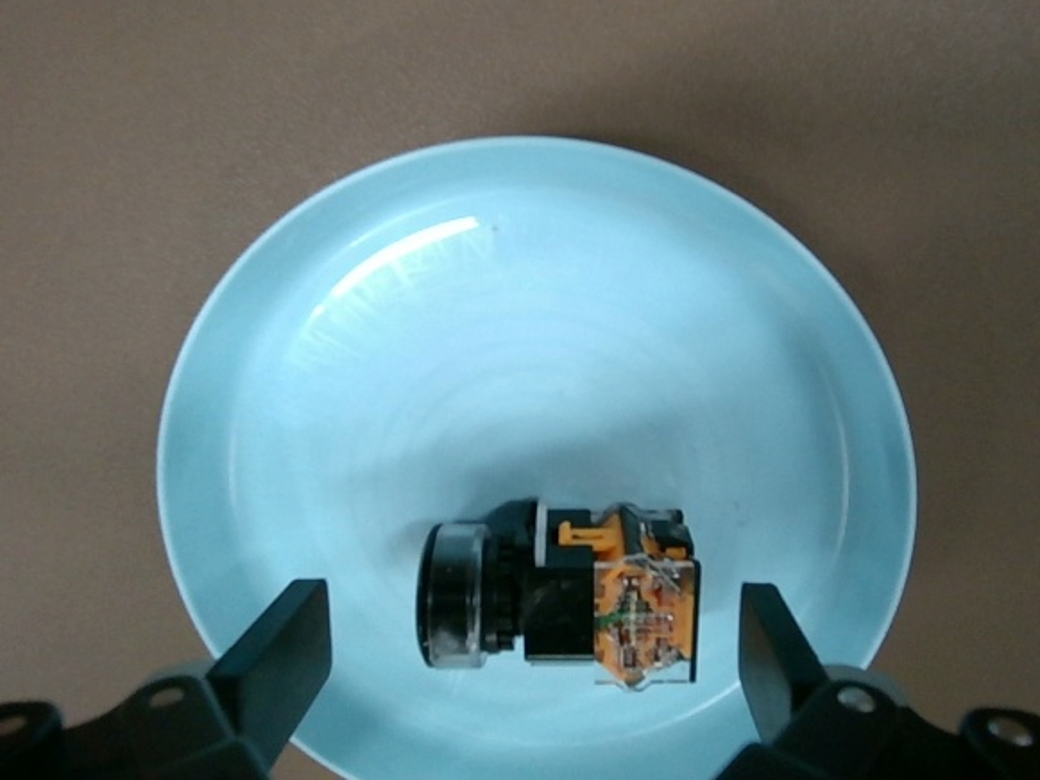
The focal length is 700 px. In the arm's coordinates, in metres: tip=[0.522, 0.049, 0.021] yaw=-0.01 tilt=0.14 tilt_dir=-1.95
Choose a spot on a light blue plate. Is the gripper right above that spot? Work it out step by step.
Light blue plate: at (537, 333)
Going straight down, the gripper lands at: (535, 620)
Gap right in the image ≈ 0.000 m
Gap up in the image ≈ 0.065 m
Image right, in the arm's axes = (cos(yaw), sin(yaw)) = (cos(-0.01), sin(-0.01)) = (1.000, -0.010)
Image up, in the arm's axes = (-sin(yaw), cos(yaw)) = (0.010, 1.000)
Move = gap right × image right + gap up × image up = 0.000 × (1.000, -0.010) + 0.065 × (0.010, 1.000) = (0.001, 0.065) m
New position = tip + move = (0.522, 0.049) + (0.001, 0.065) = (0.523, 0.114) m
Distance to move = √(0.001² + 0.065²) = 0.065 m
Lined up (within 0.02 m)? 0.065 ≥ 0.02, so no
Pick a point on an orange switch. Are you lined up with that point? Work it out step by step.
Orange switch: at (591, 610)
Going straight down, the gripper lands at: (535, 620)
Gap right in the image ≈ 0.014 m
Gap up in the image ≈ 0.004 m
Image right, in the arm's axes = (cos(yaw), sin(yaw)) = (cos(-0.01), sin(-0.01)) = (1.000, -0.010)
Image up, in the arm's axes = (-sin(yaw), cos(yaw)) = (0.010, 1.000)
Move = gap right × image right + gap up × image up = 0.014 × (1.000, -0.010) + 0.004 × (0.010, 1.000) = (0.014, 0.004) m
New position = tip + move = (0.522, 0.049) + (0.014, 0.004) = (0.536, 0.053) m
Distance to move = √(0.014² + 0.004²) = 0.015 m
Lined up (within 0.02 m)? 0.015 < 0.02, so yes
